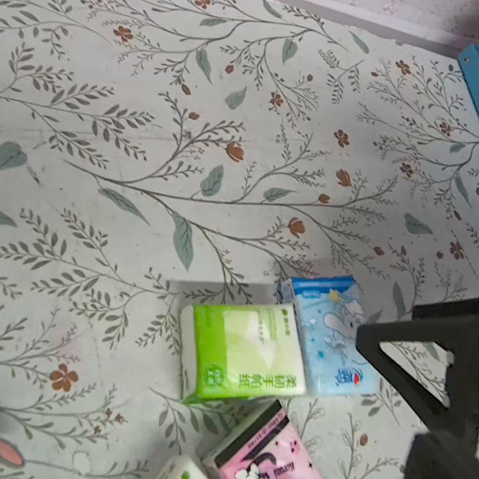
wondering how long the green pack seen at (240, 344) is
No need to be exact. 78 millimetres
